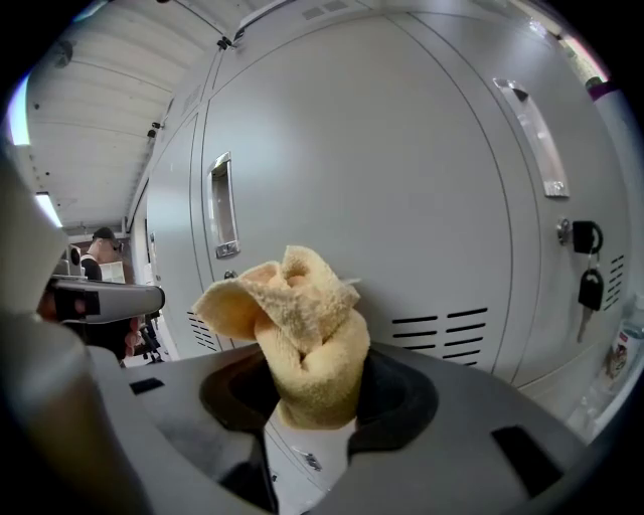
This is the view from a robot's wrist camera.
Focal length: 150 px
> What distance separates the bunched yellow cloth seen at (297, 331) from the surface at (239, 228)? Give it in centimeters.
10.6 centimeters
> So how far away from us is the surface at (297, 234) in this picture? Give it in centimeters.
10.4 centimeters
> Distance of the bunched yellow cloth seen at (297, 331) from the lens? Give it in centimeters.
6.0 centimeters
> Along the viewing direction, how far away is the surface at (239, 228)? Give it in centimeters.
12.3 centimeters
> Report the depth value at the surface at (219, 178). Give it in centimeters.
12.8 centimeters
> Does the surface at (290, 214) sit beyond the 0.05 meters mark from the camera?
yep
